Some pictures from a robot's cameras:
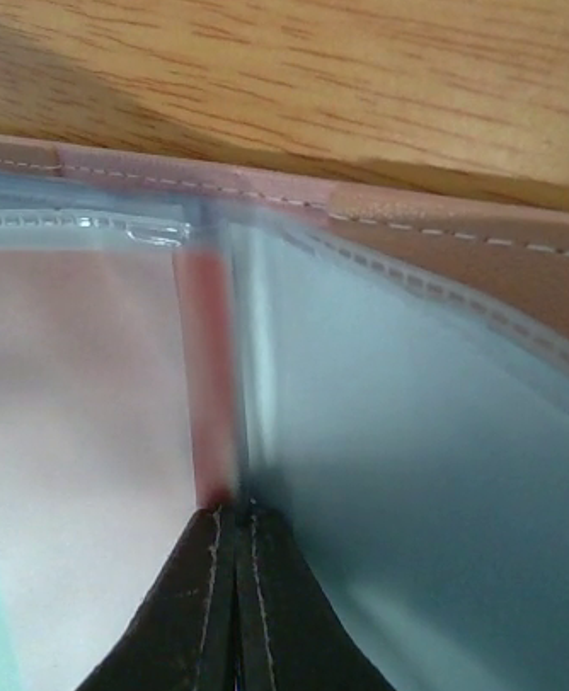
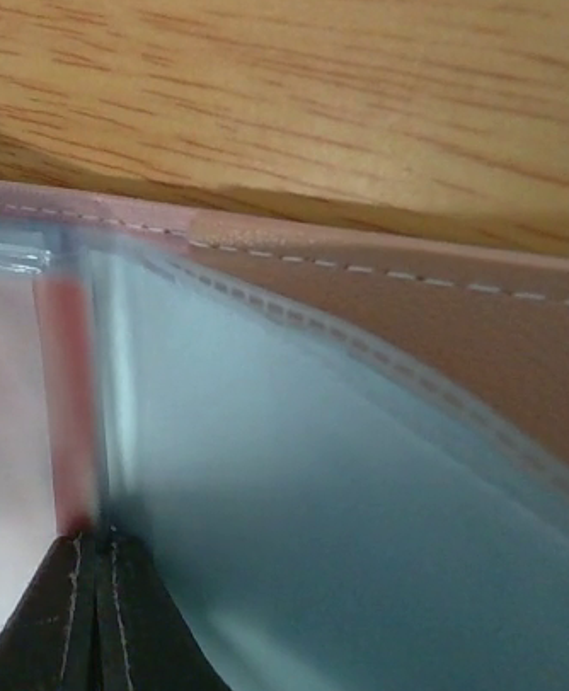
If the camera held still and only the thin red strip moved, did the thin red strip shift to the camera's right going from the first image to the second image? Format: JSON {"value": "no"}
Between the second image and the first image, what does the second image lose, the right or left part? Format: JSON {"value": "left"}
